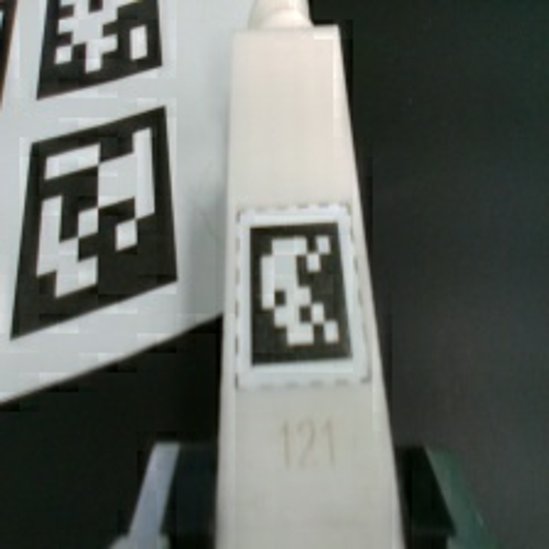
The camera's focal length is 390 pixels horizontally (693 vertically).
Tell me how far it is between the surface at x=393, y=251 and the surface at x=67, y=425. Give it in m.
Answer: 0.097
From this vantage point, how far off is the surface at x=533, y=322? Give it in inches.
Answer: 4.4
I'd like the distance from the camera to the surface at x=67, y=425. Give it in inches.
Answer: 4.0
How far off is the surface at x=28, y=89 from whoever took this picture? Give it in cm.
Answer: 15.1
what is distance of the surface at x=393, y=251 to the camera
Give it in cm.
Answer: 12.1
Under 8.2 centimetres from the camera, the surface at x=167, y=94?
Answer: Nope
